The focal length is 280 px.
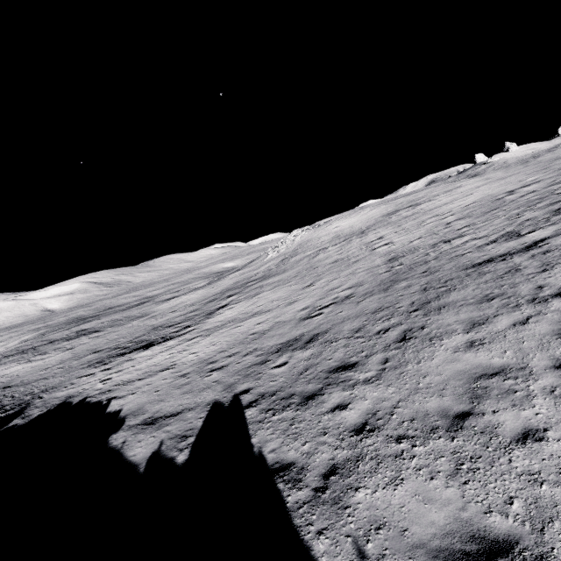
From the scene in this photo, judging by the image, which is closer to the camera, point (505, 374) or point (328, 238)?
point (505, 374)

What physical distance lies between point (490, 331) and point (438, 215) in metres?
19.7

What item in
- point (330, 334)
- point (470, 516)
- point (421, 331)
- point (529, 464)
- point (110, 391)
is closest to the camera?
point (470, 516)

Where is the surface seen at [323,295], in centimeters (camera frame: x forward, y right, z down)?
(1811, 274, 99)

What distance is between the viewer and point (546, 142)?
7025 centimetres

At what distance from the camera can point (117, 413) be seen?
1260 centimetres

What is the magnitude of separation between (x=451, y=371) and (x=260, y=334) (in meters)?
10.2

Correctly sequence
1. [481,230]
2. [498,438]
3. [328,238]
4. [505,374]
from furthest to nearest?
[328,238], [481,230], [505,374], [498,438]

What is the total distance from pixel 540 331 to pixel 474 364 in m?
2.07

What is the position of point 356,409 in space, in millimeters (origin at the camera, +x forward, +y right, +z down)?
(7672, 2074, 3536)

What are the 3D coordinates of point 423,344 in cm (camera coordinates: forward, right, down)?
(923, 472, 209)

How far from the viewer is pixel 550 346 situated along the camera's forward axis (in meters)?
7.08

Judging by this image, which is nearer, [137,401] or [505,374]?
[505,374]

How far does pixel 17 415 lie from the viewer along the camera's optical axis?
52.6ft

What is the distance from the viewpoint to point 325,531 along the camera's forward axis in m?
5.04

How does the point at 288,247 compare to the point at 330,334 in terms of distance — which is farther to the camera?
the point at 288,247

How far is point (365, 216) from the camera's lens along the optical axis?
40062 mm

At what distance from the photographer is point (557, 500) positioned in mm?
4285

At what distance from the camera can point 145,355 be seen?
20422 mm

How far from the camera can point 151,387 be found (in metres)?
14.2

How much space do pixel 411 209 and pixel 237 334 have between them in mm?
27090

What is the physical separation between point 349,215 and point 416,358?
1484 inches

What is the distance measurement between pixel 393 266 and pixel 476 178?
116 ft
